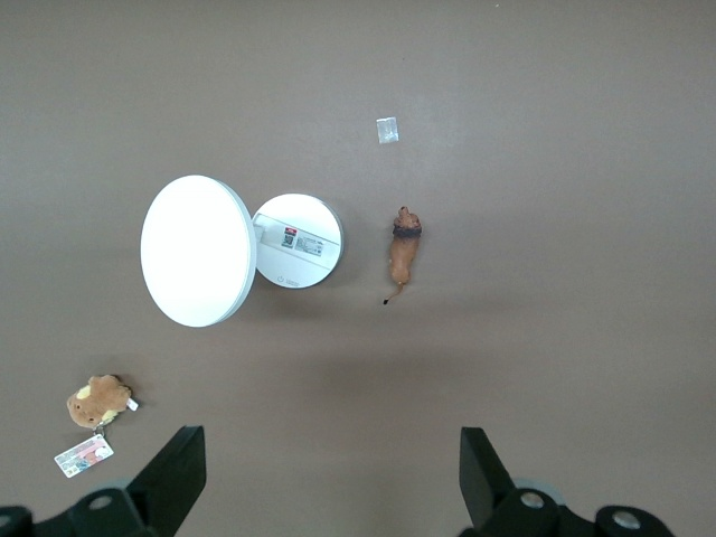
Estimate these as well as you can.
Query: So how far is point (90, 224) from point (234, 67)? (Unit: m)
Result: 0.287
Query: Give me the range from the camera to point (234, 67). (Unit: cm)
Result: 54.1
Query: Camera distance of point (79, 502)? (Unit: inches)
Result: 4.1
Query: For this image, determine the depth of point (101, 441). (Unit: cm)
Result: 62.5
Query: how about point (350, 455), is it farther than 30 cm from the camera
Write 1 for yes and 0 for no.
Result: 1
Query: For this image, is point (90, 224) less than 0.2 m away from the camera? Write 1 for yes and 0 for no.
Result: 0
